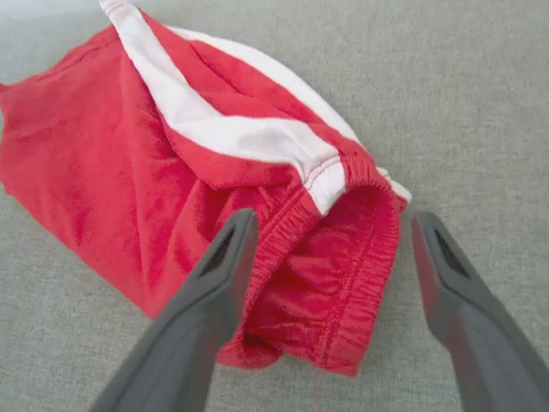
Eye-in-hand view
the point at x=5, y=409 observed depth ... 0.227m.
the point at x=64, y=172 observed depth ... 0.258m.
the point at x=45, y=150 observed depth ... 0.271m.
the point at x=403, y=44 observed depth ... 0.250m.
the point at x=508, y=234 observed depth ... 0.174m.
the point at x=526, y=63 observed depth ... 0.213m.
